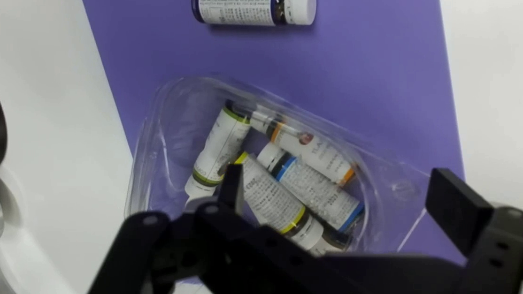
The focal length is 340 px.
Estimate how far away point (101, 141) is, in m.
0.324
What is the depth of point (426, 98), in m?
0.208
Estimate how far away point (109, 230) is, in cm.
35.6
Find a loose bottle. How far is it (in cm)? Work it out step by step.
Location: (253, 5)
Opposite edges: (191, 5), (316, 5)
Size in the image = 316 - 191 = 125 px
Actual size ~ 8.0 cm
Distance from the camera = focal length * actual size / size in the image = 340 * 8.0 / 125 = 21.8 cm
